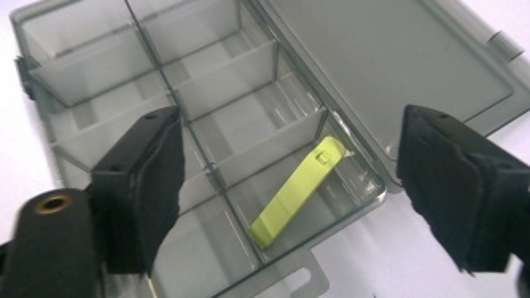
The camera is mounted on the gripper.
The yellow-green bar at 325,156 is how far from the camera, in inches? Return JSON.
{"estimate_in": 6.7}
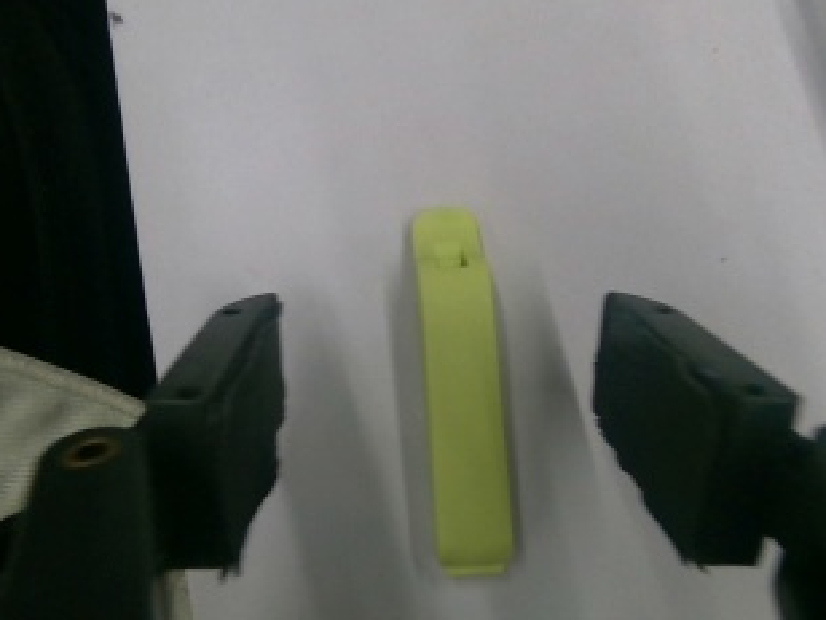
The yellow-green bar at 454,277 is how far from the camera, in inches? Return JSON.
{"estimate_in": 4.3}
